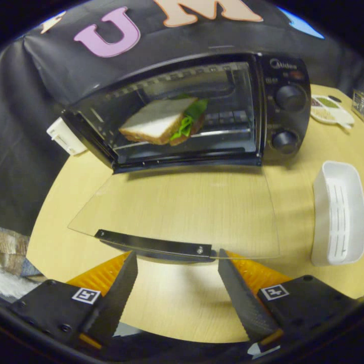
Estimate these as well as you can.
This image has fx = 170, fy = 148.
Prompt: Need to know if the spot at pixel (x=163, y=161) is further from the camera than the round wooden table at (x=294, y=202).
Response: Yes

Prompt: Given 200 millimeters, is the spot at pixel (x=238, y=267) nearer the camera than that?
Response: Yes

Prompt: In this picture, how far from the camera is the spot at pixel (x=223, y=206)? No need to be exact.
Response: Somewhere near 25 centimeters.

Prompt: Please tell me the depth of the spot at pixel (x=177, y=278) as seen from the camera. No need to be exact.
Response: It's about 21 centimeters away.

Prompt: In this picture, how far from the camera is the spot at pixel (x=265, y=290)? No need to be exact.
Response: Estimated at 6 centimeters.

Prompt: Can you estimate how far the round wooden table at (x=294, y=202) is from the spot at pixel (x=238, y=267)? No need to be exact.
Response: That's roughly 18 centimeters.

